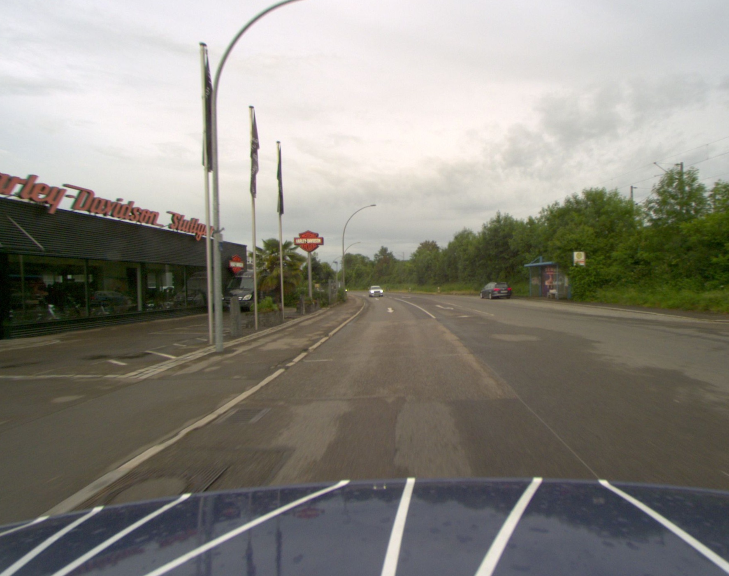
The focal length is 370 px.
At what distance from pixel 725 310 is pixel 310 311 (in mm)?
20448

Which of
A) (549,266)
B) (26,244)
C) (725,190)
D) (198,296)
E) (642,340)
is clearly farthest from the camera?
(549,266)

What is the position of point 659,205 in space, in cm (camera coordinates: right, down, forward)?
(1714, -477, 1963)

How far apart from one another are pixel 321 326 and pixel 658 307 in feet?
53.7

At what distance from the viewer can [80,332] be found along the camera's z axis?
15.2 meters

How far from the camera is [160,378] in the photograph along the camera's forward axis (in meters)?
7.45

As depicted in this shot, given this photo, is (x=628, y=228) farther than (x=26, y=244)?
Yes

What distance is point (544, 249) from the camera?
30.7 metres

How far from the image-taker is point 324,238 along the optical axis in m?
25.5

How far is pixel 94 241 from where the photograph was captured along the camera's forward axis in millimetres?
15913

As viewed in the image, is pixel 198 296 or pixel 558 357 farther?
pixel 198 296

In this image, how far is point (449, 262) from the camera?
187ft

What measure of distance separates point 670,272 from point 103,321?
28285 mm

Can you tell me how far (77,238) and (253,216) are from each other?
655 centimetres

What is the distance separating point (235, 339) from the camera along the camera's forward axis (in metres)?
12.2

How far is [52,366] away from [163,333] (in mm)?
5707

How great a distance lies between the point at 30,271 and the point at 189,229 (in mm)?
7234

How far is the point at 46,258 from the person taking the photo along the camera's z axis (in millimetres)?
14100

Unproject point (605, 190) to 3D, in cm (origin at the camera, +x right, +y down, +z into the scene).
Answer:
(1893, -763, 2706)

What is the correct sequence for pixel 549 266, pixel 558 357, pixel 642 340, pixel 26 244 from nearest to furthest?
pixel 558 357
pixel 642 340
pixel 26 244
pixel 549 266

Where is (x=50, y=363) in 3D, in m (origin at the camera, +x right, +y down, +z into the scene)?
(-6.97, 1.72, 9.49)

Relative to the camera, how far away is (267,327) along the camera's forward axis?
593 inches

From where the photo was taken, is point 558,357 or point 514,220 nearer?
point 558,357
